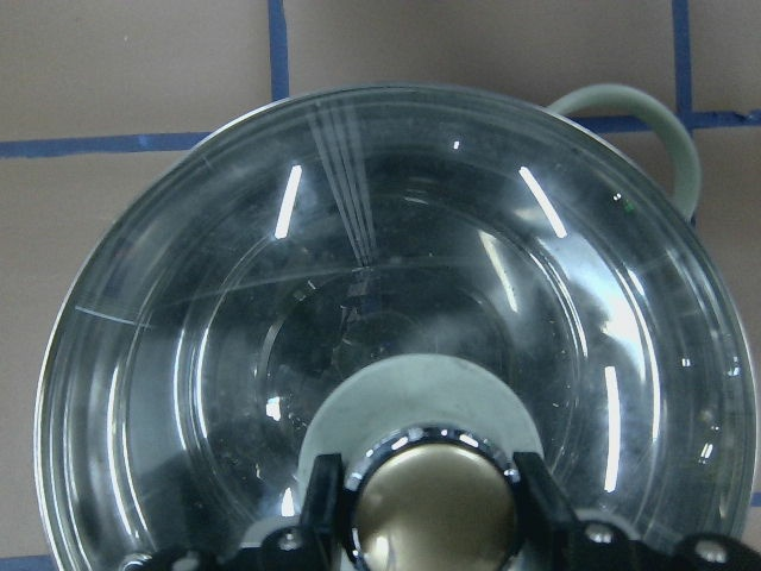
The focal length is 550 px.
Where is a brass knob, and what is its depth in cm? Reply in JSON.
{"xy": [433, 506], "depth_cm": 12.8}
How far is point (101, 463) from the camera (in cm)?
18.8
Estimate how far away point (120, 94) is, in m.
0.308
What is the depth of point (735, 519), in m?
0.178
